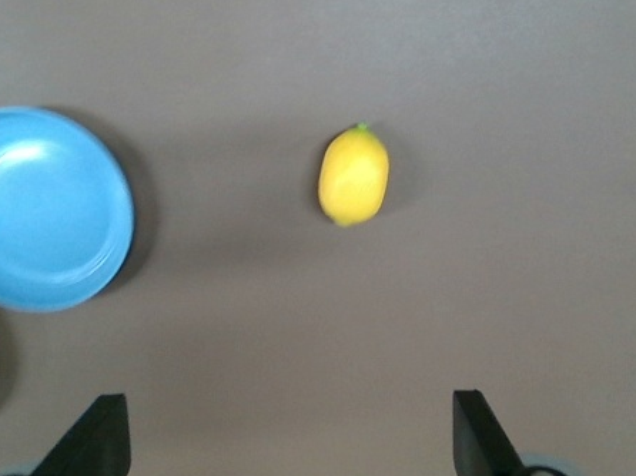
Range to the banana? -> not in view
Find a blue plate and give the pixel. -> (30, 210)
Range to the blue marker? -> not in this picture
